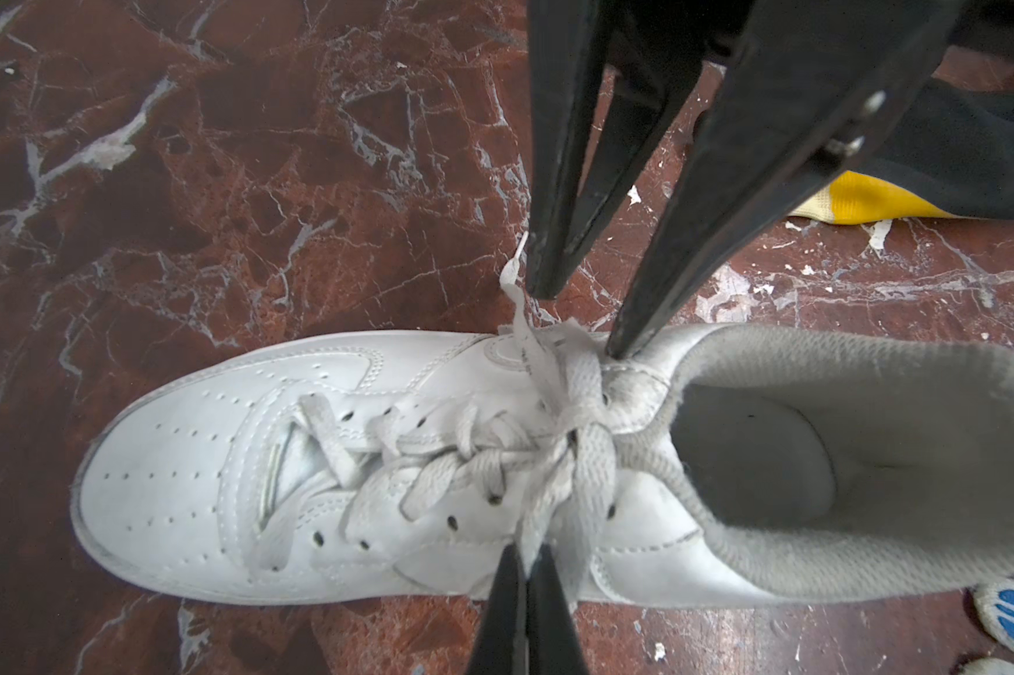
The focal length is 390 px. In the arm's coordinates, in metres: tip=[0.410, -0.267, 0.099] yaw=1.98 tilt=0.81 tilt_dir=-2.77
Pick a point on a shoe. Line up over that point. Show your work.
Shoe: pixel (637, 464)
Where the gripper would land: (516, 532)
Error right in the image ~ 0.023 m
Error up in the image ~ 0.021 m
Image right, in the arm's axes = (cos(yaw), sin(yaw)) = (cos(1.98), sin(1.98)) = (-0.398, 0.917)
Image up, in the arm's axes = (-sin(yaw), cos(yaw)) = (-0.917, -0.398)
Move = error right * image right + error up * image up = 0.023 * (-0.398, 0.917) + 0.021 * (-0.917, -0.398) = (-0.028, 0.013) m
Target = tip + move = (0.410, -0.267) + (-0.028, 0.013) = (0.382, -0.254) m
Distance to move = sqrt((-0.028)**2 + 0.013**2) = 0.031 m
Lined up to begin with (within 0.02 m)? 0.031 >= 0.02, so no
